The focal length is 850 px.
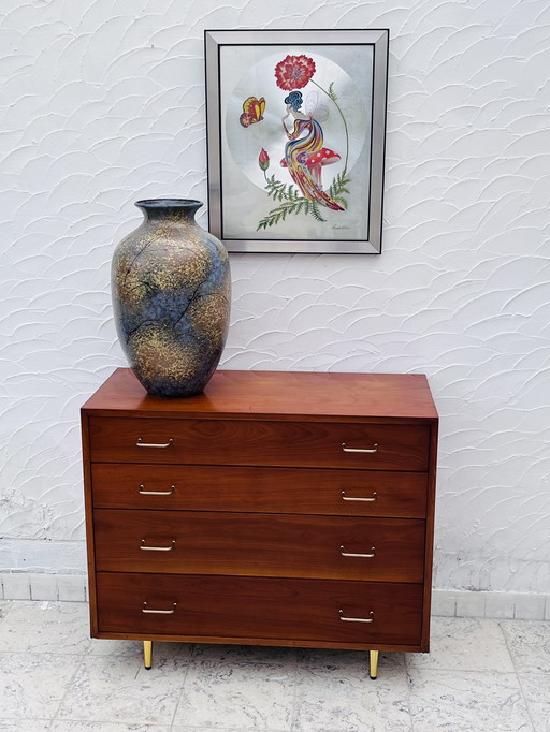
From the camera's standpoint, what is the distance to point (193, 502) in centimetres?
227

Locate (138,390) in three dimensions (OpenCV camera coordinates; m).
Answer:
(-0.38, 0.07, 2.37)

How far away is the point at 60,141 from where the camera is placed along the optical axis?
246 centimetres

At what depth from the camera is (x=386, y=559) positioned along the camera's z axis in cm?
226

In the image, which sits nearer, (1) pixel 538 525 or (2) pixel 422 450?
(2) pixel 422 450

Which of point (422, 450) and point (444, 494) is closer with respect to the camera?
point (422, 450)

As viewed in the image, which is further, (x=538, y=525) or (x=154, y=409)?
(x=538, y=525)

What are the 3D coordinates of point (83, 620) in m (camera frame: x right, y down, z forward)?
(-0.60, 0.80, 2.67)

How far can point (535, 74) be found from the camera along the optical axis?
91.4 inches

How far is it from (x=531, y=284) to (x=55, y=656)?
5.73ft

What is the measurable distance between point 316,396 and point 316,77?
2.88 feet

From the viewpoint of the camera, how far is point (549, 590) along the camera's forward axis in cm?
266

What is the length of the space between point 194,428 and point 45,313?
2.27 ft

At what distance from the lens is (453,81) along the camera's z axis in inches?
92.1

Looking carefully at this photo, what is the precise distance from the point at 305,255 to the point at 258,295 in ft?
0.60

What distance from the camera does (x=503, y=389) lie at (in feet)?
8.33

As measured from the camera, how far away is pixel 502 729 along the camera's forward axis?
7.13 feet

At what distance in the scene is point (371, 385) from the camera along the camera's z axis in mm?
2414

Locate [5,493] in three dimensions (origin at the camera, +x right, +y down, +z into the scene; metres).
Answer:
(-0.86, 0.41, 2.72)

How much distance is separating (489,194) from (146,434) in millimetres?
1159

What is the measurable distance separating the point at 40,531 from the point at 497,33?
202 centimetres
